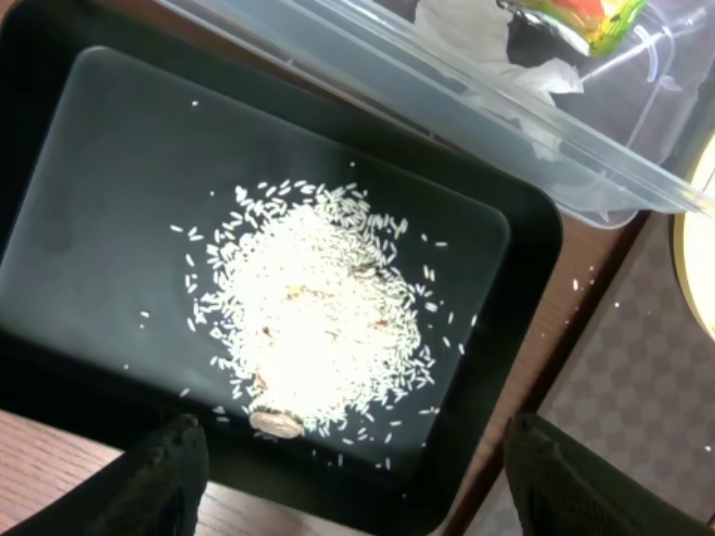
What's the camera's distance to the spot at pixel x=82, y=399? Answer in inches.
~9.7 in

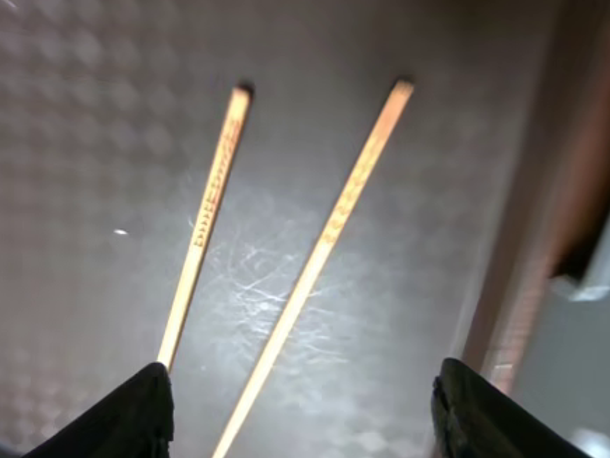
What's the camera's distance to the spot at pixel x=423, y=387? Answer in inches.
~8.8 in

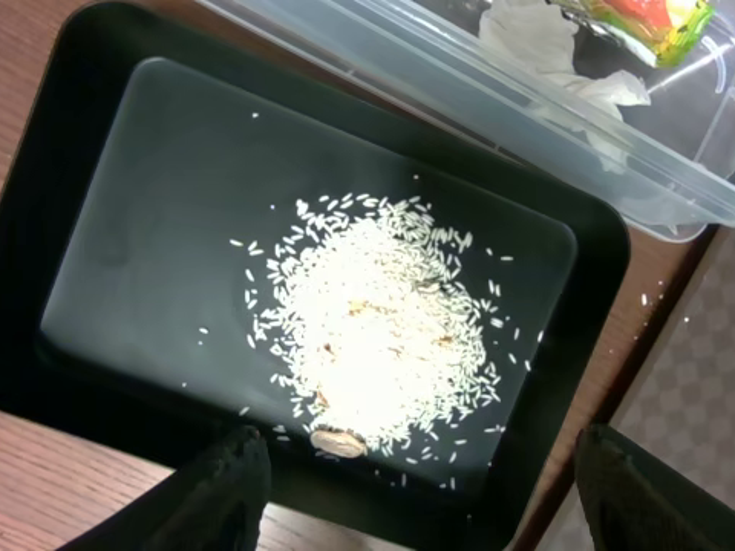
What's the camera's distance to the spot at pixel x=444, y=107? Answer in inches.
~9.8 in

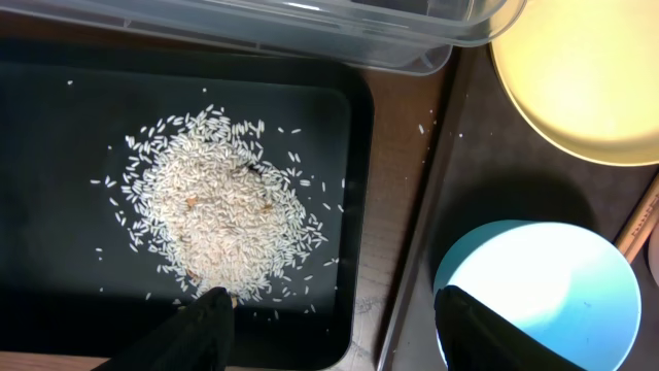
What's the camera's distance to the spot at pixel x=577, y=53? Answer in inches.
~8.4 in

